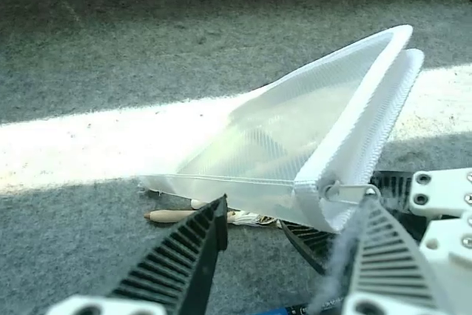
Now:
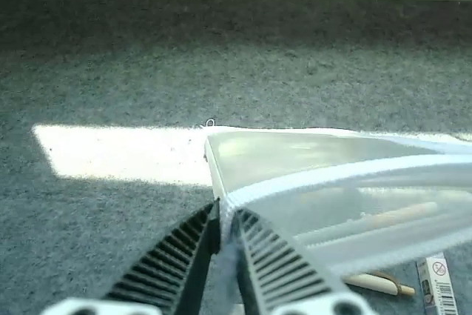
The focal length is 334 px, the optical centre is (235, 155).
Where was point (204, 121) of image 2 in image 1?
[101, 103]
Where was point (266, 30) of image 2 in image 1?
[152, 4]
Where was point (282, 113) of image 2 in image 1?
[177, 84]
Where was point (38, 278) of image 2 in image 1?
out of view
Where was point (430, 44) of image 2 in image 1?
[305, 3]
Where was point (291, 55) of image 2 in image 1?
[180, 27]
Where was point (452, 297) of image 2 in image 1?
hidden
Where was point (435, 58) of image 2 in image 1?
[310, 15]
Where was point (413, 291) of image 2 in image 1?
hidden
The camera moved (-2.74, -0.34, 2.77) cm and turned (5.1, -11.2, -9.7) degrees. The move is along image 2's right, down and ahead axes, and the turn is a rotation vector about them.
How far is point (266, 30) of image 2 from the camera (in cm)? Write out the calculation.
In image 1: (152, 4)
Lens distortion: small
With the camera's turn undone = (152, 4) rotated by (-5.1, 11.2, 9.7) degrees = (243, 36)
Shift in x = 243 − 266 = -23 px
Pixels from centre = 243 − 235 = 8 px
Depth = (focal length × move right − pixels from centre × move ahead) ÷ shift = (334 × (-2.74) − 8 × 2.77) ÷ (-23) = (-915.16 − 22.16) ÷ (-23) = -937.32 ÷ (-23) = 40.8 cm
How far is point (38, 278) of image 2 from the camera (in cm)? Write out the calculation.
In image 1: out of view, so can't triangulate
Estimated depth ≈ 25.3 cm
